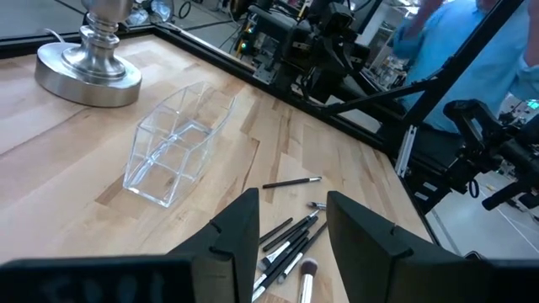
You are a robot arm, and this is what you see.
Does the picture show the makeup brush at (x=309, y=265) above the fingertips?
No.

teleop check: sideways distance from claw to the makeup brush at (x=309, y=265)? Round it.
3 cm right.

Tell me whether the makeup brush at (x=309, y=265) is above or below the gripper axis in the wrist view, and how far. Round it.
Around 14 cm down, I think.

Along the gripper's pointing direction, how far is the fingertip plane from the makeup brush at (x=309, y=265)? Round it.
Still 12 cm.

